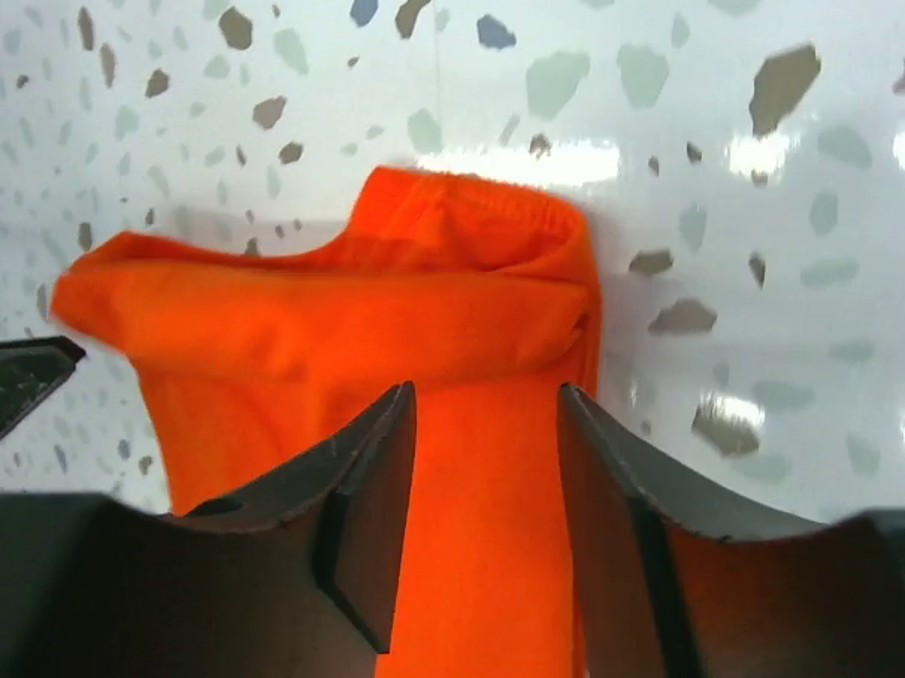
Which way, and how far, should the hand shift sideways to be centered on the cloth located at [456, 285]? Left 0.9 cm
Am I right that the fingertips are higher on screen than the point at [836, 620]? Yes
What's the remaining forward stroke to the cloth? Approximately 4.9 cm
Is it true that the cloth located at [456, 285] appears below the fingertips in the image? No
